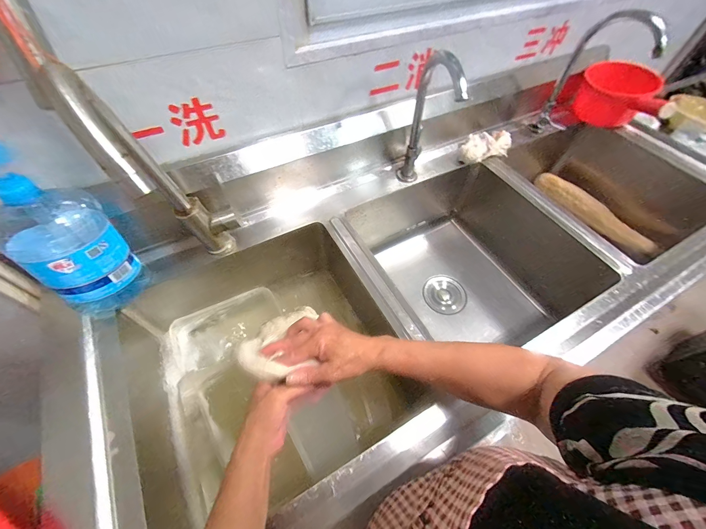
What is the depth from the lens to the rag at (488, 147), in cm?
75.6
